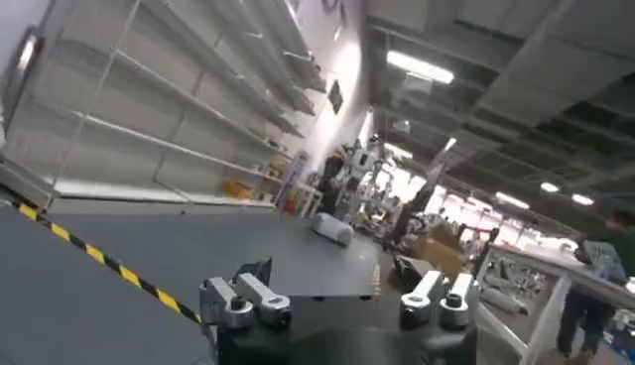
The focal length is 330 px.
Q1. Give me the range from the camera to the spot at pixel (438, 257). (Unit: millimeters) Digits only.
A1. 3353

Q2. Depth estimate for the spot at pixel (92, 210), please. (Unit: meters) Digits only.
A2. 1.673

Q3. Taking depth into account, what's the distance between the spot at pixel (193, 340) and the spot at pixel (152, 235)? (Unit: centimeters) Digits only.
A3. 92.0

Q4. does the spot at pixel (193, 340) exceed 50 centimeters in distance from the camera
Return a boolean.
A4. true

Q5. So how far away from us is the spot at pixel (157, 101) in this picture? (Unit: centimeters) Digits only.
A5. 210.4

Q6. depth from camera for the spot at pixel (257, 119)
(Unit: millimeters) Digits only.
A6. 3522

